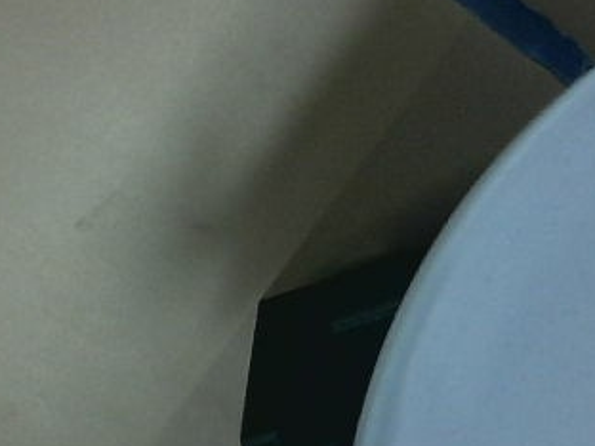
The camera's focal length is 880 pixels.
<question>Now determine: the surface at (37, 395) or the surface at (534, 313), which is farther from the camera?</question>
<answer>the surface at (37, 395)</answer>
